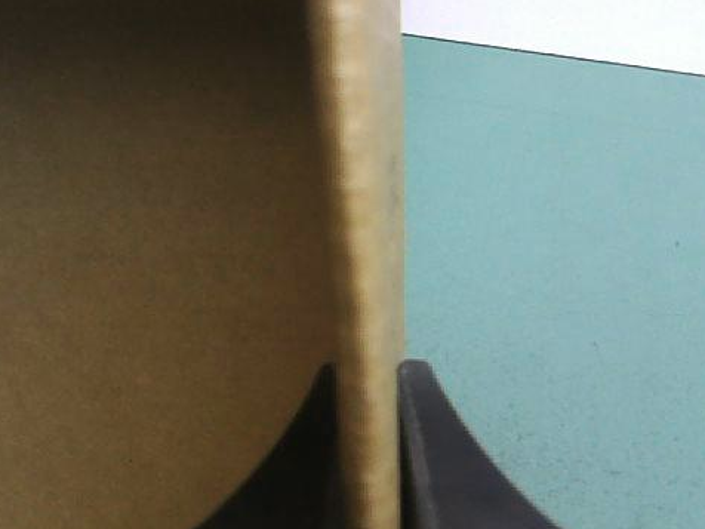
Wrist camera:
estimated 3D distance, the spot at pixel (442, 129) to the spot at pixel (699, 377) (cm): 22
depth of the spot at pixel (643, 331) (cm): 43
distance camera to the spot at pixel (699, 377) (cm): 41
